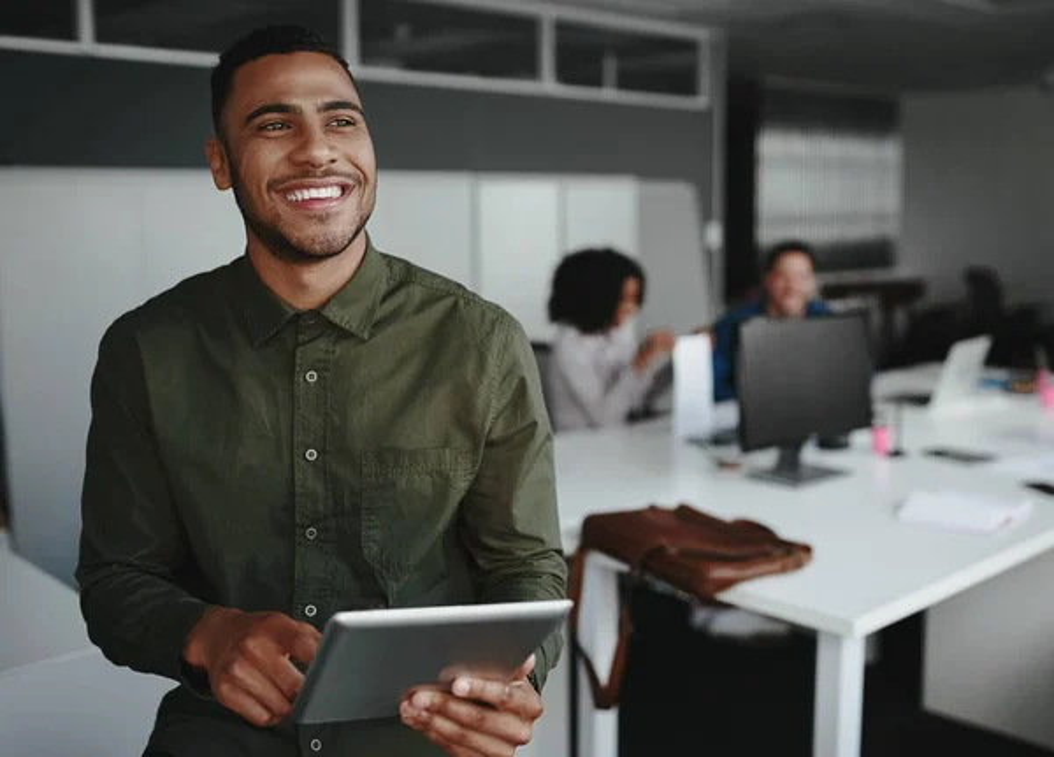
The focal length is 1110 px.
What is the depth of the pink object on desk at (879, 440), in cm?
354.3
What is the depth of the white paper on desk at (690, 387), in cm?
367.8
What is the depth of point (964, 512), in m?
2.777
